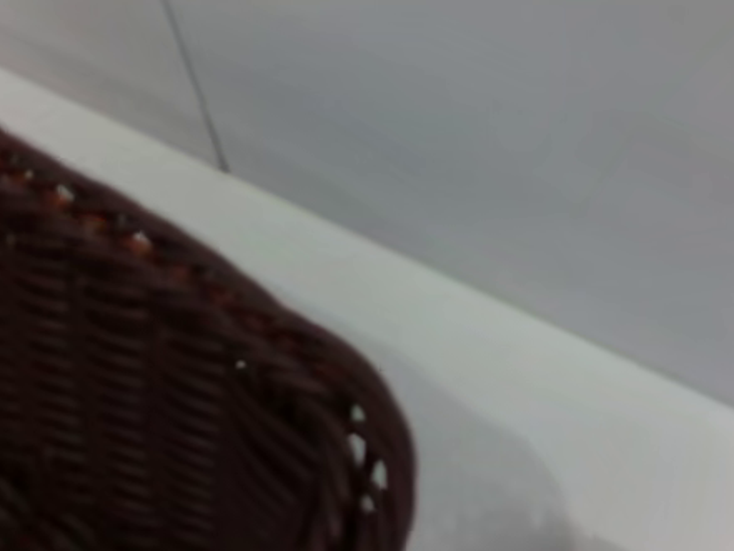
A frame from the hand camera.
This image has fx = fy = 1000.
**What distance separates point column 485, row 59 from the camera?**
~36.7 cm

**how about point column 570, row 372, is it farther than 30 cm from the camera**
yep

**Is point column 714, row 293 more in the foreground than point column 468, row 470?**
yep

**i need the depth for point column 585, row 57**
~33.5 cm

